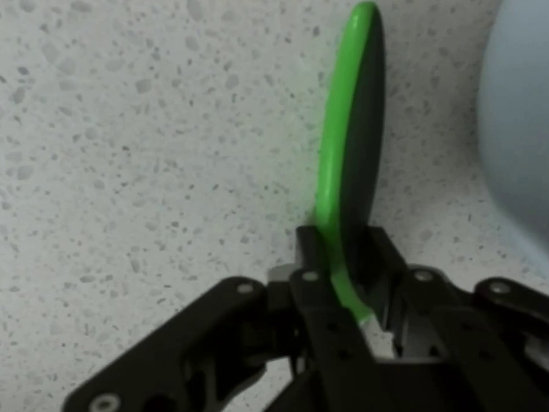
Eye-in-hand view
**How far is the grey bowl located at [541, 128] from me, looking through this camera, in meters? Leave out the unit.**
0.130

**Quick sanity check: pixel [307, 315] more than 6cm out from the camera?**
yep

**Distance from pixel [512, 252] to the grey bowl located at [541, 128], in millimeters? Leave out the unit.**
85

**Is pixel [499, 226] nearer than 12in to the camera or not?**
yep

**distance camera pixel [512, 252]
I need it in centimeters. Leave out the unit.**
19.8

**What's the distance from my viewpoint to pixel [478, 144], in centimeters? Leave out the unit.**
17.0

